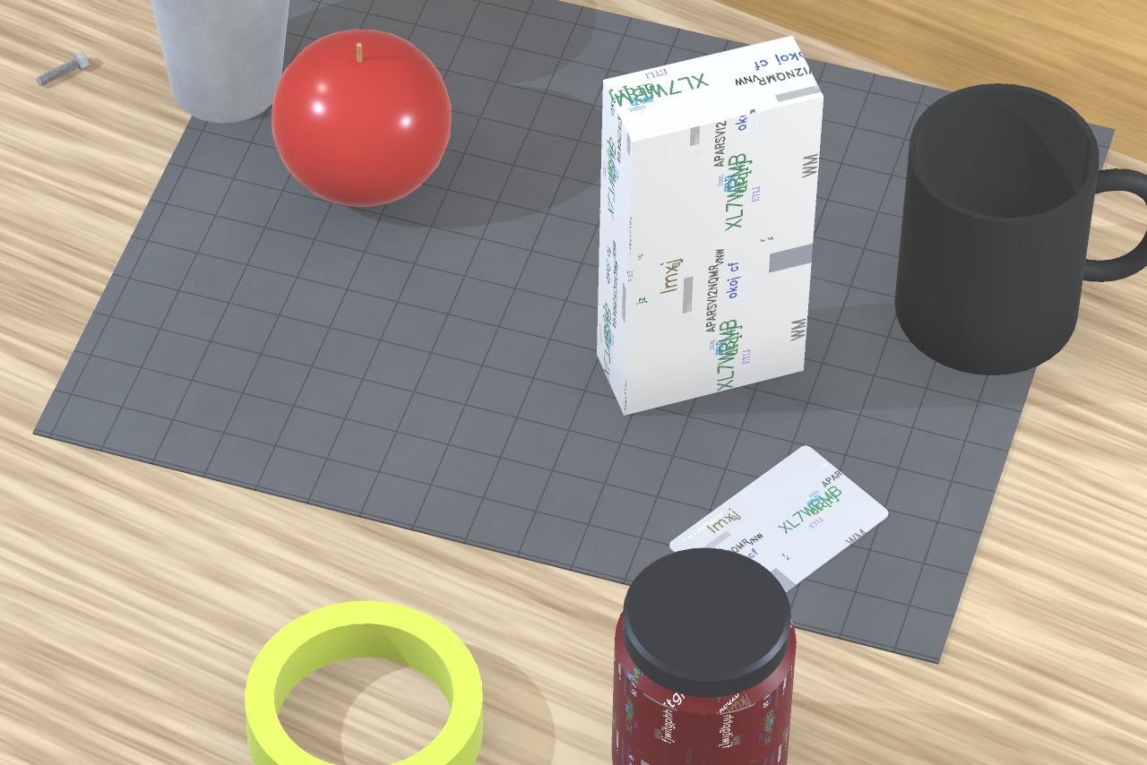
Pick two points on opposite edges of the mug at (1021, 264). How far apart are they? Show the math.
Actual span ≈ 12.9 cm
Endpoints: (1012, 373), (1038, 91)
Apparent span = √((1038 − 1012)² + (373 − 91)²) = 283 px
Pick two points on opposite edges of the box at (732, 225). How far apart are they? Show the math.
Actual span ≈ 9.3 cm
Endpoints: (599, 222), (813, 227)
Apparent span = √((813 − 599)² + (227 − 222)²) = 214 px
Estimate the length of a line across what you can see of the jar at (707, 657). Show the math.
Actual span ≈ 7.4 cm
Endpoints: (614, 654), (794, 660)
Apparent span = √((794 − 614)² + (660 − 654)²) = 180 px
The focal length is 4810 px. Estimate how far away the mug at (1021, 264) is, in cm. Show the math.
Depth = focal length × actual span / apparent span = 4810 × 12.9 / 283 = 219.3 cm
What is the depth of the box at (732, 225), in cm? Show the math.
Depth = focal length × actual span / apparent span = 4810 × 9.3 / 214 = 209.0 cm
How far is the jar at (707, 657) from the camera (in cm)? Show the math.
Depth = focal length × actual span / apparent span = 4810 × 7.4 / 180 = 197.7 cm
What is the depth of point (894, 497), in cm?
213.6
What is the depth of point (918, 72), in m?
2.739
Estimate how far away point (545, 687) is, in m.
2.067
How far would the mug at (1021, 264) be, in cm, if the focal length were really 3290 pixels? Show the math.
Depth = focal length × actual span / apparent span = 3290 × 12.9 / 283 = 150.0 cm
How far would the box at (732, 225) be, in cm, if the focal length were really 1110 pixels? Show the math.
Depth = focal length × actual span / apparent span = 1110 × 9.3 / 214 = 48.2 cm
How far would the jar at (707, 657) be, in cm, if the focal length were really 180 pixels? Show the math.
Depth = focal length × actual span / apparent span = 180 × 7.4 / 180 = 7.4 cm
